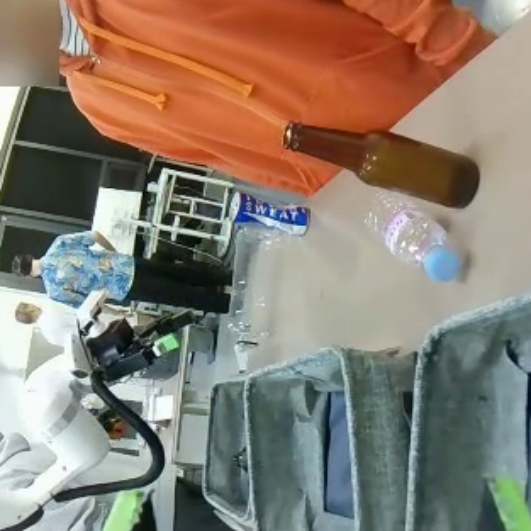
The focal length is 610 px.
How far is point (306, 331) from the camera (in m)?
0.963
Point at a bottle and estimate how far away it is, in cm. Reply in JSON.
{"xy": [401, 165], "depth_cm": 54.3}
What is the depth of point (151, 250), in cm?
513.4
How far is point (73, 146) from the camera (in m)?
5.806
